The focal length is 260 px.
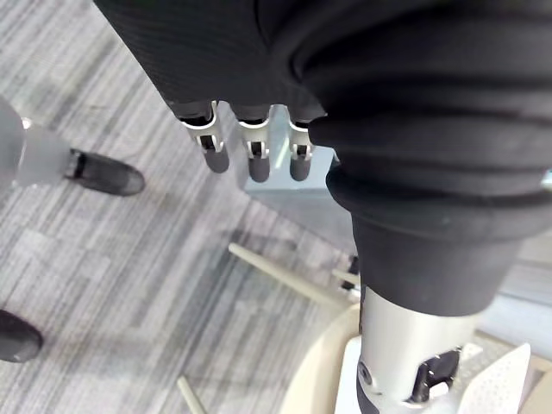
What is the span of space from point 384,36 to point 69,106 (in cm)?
62.6

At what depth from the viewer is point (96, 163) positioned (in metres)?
0.479

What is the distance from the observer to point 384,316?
3.09 inches

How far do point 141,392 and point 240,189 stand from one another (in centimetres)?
53.2

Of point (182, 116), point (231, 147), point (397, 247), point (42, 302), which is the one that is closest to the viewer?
point (397, 247)

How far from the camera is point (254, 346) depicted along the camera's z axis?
0.769m

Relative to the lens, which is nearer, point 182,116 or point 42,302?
point 182,116

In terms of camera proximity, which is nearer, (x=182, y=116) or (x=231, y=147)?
(x=182, y=116)

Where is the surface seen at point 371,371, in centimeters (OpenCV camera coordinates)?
(3.3, 5.9, 10.0)

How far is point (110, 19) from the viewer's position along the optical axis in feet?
0.198

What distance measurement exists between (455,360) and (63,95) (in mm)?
661

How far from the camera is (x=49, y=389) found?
0.500 metres

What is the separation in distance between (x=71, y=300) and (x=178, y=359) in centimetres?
27.9

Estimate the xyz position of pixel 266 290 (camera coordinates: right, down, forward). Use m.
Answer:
(-0.051, 0.219, 0.774)

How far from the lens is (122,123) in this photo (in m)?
0.526

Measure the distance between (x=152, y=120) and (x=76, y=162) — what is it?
0.170 meters

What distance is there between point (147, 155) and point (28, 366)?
457 millimetres

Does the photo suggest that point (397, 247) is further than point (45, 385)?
No

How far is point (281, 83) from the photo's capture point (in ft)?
0.243

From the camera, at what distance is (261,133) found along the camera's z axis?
5.97 inches

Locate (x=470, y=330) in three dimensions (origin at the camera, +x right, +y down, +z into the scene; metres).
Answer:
(0.057, 0.035, 0.079)

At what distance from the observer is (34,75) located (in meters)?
0.448

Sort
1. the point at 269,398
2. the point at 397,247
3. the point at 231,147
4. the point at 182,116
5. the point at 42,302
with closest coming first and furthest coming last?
the point at 397,247 → the point at 182,116 → the point at 42,302 → the point at 231,147 → the point at 269,398
